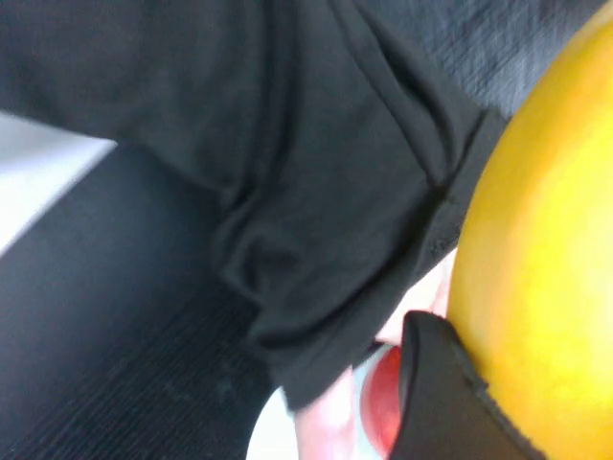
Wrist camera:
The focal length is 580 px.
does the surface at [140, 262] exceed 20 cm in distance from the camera yes
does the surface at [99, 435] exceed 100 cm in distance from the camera no
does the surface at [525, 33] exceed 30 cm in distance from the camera yes
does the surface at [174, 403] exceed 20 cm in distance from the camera yes
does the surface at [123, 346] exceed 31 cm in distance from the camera yes
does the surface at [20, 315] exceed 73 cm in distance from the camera no
